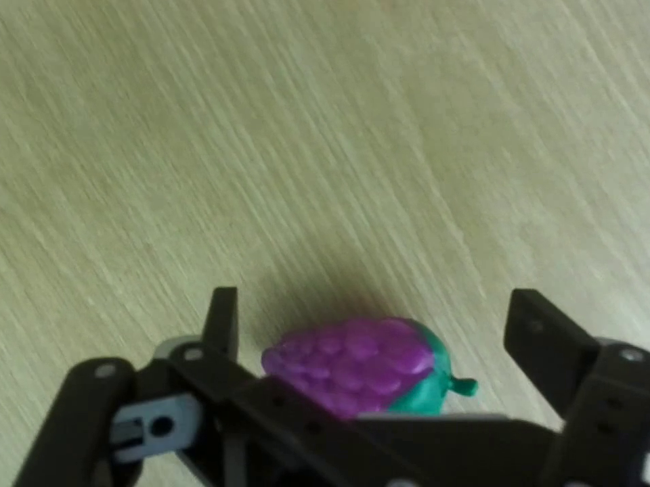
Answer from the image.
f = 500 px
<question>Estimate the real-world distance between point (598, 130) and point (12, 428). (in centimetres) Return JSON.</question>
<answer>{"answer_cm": 30.4}</answer>
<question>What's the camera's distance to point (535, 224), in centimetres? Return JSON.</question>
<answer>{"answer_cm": 21.1}</answer>
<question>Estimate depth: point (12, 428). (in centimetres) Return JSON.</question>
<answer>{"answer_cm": 24.3}</answer>
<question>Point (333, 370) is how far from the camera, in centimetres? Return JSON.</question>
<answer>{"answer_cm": 18.9}</answer>
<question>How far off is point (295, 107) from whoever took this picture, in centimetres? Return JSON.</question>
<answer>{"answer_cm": 20.8}</answer>
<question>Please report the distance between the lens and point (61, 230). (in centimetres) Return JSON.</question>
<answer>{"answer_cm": 22.3}</answer>
